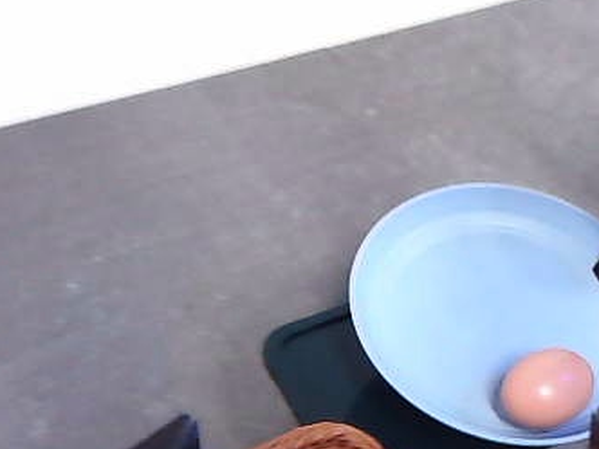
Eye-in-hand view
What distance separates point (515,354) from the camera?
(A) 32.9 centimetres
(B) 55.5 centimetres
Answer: (B)
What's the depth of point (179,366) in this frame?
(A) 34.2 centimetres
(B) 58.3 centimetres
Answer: (B)
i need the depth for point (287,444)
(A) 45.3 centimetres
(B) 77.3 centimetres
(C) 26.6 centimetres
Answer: (A)
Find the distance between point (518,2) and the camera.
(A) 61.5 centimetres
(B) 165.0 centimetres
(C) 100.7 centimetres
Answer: (C)
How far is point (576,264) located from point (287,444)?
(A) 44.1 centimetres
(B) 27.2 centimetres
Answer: (B)
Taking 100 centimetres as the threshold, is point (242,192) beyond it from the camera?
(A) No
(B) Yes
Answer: (A)
